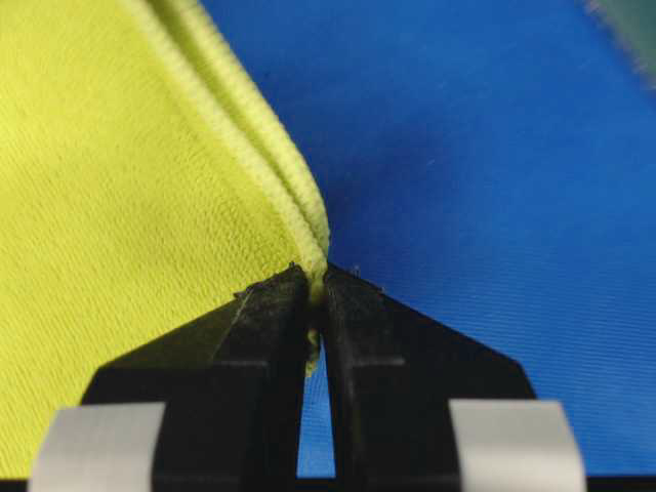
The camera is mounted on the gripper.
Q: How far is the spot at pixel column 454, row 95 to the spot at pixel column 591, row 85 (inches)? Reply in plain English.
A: Estimated: 1.9 inches.
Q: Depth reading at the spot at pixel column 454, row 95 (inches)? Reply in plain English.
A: Close to 8.7 inches.
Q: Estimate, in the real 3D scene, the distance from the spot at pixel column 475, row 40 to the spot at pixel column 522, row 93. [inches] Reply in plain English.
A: Just about 0.9 inches.
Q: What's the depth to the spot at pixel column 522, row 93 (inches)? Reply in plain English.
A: The spot at pixel column 522, row 93 sits about 8.7 inches away.
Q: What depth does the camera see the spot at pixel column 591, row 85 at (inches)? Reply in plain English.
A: I'd say 8.8 inches.
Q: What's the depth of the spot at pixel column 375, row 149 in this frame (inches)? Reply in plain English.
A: That's 8.6 inches.
